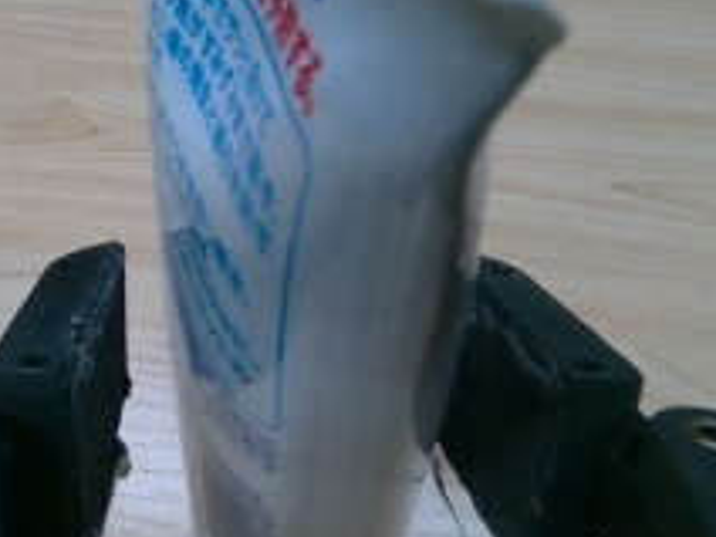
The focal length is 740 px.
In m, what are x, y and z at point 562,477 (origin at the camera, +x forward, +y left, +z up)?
(0.081, -0.021, -0.022)

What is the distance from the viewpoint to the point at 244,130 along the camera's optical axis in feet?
0.21

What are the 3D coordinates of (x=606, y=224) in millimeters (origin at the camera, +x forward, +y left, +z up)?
(234, -71, 13)

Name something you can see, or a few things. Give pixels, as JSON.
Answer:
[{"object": "tube", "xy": [315, 265]}]

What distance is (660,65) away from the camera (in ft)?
0.94

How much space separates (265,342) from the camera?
8.8 centimetres

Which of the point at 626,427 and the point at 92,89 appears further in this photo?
the point at 92,89

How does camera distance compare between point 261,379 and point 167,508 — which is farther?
point 167,508

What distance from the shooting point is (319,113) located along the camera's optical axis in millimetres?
66

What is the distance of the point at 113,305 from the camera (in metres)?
0.09

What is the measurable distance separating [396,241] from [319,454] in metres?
0.04

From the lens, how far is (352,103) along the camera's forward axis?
0.07 m

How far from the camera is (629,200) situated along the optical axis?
240 millimetres

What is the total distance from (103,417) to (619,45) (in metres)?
0.26

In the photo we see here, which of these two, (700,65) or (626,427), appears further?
(700,65)

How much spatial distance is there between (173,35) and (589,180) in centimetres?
19.9

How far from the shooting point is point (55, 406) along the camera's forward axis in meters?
0.07

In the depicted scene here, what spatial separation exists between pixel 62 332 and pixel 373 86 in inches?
1.72
